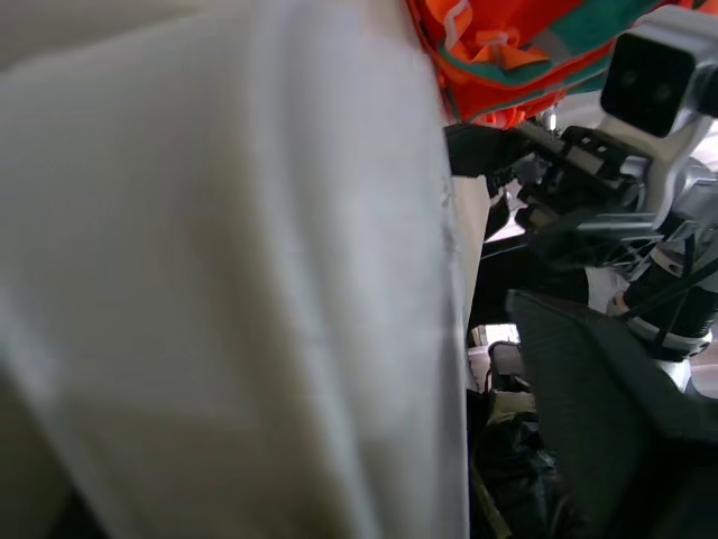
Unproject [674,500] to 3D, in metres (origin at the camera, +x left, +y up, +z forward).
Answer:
(-0.044, -0.032, 0.061)

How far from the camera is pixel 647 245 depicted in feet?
0.738

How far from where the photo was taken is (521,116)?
1.350ft

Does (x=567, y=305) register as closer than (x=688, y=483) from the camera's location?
No

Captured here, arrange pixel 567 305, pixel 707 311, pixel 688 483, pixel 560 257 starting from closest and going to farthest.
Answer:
1. pixel 688 483
2. pixel 567 305
3. pixel 560 257
4. pixel 707 311

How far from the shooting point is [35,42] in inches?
3.63

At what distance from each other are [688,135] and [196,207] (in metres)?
0.225

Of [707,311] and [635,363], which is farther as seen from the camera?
[707,311]

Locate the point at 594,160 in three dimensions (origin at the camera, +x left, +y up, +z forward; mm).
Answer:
(-124, 59, 231)

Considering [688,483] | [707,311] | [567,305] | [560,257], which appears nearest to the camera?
[688,483]

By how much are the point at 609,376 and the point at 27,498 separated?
3.75 inches

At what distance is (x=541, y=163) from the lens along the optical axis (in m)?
0.272

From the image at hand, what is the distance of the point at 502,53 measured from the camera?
326 millimetres

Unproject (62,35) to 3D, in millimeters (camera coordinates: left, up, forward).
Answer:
(65, 52, 96)

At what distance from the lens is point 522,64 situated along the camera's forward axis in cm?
32.7

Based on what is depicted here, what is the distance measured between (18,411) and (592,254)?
0.221 m

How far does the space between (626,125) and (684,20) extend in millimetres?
48

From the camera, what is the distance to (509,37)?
1.098 feet

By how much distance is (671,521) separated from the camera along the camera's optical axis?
6.2cm

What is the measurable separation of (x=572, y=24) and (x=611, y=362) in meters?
0.356

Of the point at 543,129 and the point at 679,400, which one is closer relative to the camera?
the point at 679,400

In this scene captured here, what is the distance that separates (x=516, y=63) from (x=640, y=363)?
12.45 inches

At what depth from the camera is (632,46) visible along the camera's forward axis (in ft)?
0.653
